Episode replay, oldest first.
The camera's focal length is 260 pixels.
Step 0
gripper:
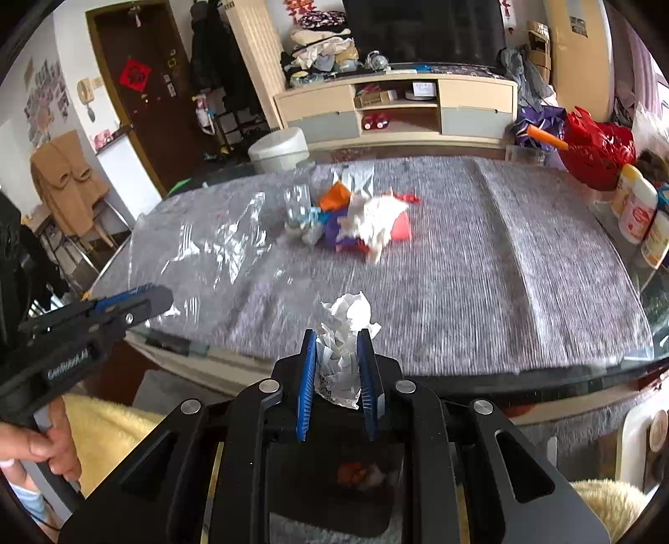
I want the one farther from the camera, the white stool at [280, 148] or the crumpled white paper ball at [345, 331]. the white stool
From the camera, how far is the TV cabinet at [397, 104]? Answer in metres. 1.26 m
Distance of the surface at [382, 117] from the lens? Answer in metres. 1.42 m
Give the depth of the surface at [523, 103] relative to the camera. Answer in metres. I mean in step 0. 0.97 m
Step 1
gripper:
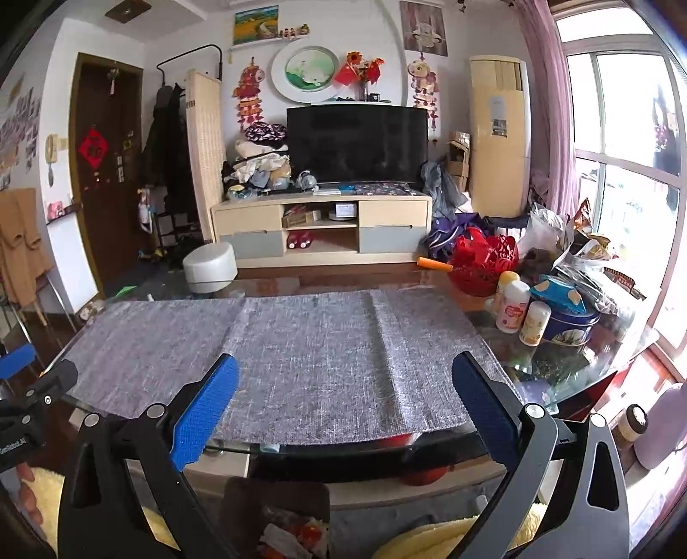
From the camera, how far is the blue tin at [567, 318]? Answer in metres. 0.39 m
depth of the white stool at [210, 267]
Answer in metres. 1.34 m
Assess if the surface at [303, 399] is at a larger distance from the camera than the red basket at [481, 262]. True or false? false
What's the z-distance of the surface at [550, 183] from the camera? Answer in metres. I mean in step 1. 1.29 m
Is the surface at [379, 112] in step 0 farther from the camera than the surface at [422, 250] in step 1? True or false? false
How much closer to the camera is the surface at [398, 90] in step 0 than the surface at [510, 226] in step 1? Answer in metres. 0.23 m
